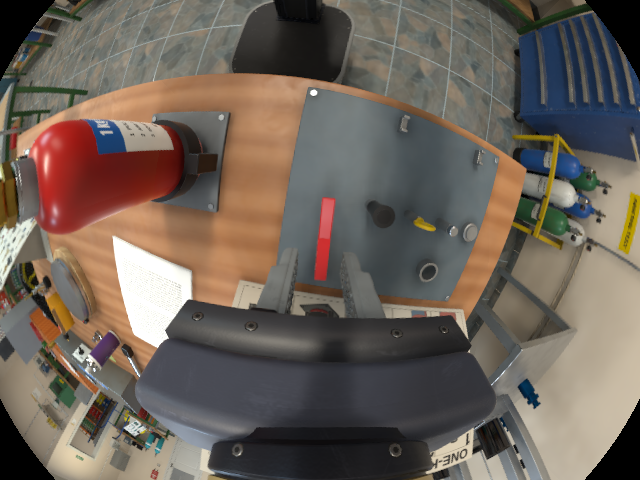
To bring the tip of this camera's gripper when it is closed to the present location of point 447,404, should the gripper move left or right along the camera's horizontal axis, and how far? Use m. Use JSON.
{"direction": "right", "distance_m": 0.035}

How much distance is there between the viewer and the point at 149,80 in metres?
0.77

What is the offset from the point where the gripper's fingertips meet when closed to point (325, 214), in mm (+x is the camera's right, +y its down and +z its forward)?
(7, -46, 89)

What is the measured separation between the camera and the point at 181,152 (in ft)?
0.63

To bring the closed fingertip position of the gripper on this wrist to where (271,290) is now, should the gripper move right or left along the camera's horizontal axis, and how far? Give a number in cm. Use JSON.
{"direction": "left", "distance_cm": 2.4}

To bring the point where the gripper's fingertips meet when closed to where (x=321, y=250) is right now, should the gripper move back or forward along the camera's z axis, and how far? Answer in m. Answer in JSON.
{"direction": "forward", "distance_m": 0.115}

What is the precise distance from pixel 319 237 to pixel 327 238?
0.033 ft

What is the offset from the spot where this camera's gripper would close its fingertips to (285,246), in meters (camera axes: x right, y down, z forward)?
(-0.047, -0.007, 0.131)

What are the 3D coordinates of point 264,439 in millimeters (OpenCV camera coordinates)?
(-12, 42, 30)

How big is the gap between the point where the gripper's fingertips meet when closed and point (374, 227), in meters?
0.15

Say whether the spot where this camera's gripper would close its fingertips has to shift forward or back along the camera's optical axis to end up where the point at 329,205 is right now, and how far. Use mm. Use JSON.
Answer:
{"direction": "forward", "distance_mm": 82}

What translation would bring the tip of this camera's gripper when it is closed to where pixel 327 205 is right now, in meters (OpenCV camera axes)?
(0.009, -0.056, 0.082)

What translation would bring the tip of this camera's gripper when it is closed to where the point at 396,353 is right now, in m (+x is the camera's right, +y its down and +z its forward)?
(0.025, 0.020, -0.104)

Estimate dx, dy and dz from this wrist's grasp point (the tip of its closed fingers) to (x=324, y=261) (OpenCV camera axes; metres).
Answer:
(0.006, 0.012, 0.121)

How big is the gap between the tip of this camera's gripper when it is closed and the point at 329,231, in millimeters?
107

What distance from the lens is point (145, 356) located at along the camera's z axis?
0.43 metres

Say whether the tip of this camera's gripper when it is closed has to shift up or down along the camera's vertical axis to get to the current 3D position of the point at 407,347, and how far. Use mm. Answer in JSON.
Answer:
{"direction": "down", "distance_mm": 19}

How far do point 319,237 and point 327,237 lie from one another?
0.033ft

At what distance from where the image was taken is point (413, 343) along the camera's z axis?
63mm

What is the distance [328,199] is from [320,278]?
112mm
